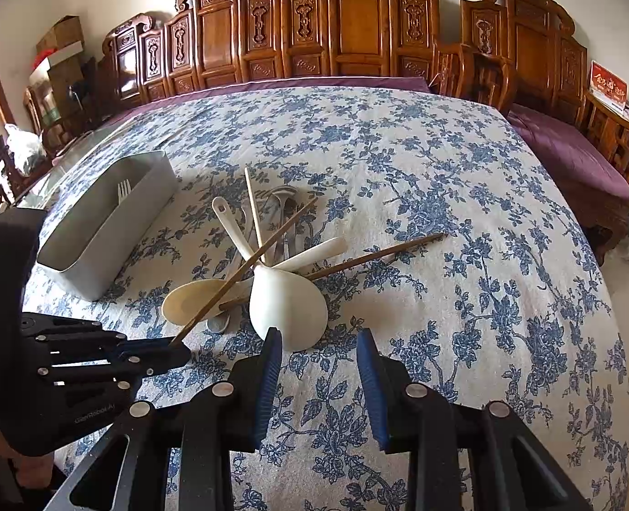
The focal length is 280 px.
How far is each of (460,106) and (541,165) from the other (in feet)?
0.80

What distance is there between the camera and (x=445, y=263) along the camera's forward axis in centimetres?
22.5

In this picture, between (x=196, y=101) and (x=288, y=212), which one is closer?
(x=288, y=212)

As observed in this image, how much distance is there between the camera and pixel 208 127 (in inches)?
19.05

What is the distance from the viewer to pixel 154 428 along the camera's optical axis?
0.06 m

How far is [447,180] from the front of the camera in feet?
1.00

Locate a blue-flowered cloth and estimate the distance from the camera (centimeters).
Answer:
(435, 180), 30.5 centimeters

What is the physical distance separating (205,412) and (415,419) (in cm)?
5.9

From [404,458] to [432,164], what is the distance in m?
0.33

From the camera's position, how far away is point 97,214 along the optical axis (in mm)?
312

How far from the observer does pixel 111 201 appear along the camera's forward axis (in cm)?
33.3

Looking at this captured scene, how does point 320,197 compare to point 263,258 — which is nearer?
point 263,258

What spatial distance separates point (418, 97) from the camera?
0.52 m

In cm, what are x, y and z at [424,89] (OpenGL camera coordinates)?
(40.5, 62.7, -86.0)

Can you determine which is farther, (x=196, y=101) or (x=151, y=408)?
(x=196, y=101)

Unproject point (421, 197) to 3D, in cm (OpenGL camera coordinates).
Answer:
(11.6, 6.4, -28.5)

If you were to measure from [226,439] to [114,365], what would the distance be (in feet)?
0.36

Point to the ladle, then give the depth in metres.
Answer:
(287, 312), 0.183 metres

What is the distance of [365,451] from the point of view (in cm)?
13.8
